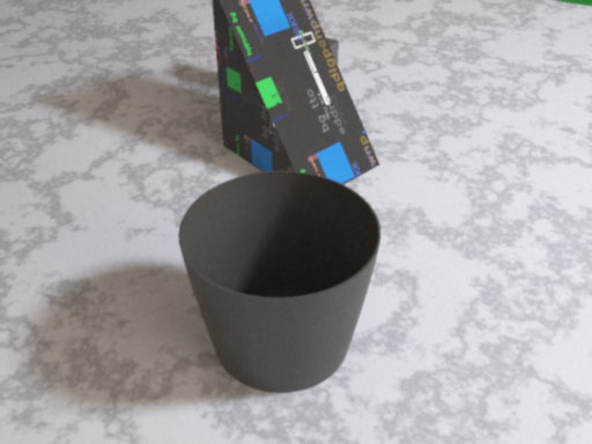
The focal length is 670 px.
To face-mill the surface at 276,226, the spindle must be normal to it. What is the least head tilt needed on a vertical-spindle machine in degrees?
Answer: 82 degrees
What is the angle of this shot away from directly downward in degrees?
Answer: 51 degrees
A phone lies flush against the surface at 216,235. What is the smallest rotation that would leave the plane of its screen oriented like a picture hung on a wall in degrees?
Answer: 8 degrees
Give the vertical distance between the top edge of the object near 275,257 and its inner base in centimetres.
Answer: 9 centimeters
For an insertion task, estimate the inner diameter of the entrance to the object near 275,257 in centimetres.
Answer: 11 centimeters
